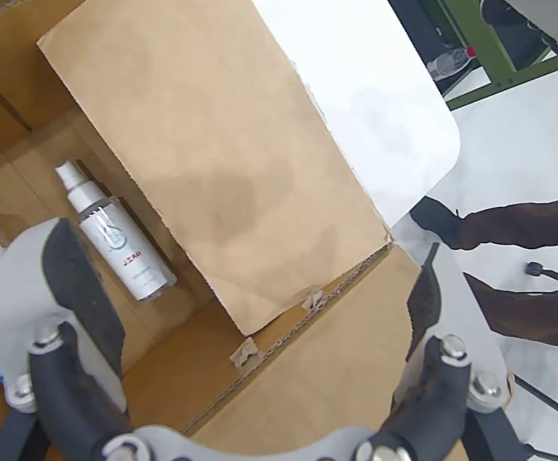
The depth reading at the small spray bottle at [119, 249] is 28.1 cm.
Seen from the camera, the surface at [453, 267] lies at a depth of 11.3 cm.
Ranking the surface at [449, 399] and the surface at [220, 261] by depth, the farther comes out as the surface at [220, 261].
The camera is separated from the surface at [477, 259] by 137.1 cm.
